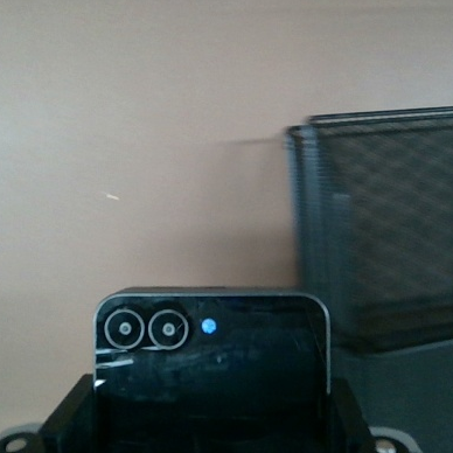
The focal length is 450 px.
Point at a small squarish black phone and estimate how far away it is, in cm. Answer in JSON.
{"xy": [213, 381], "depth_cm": 14.2}
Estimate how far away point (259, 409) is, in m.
0.141
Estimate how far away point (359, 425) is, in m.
0.121
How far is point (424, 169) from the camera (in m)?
0.397
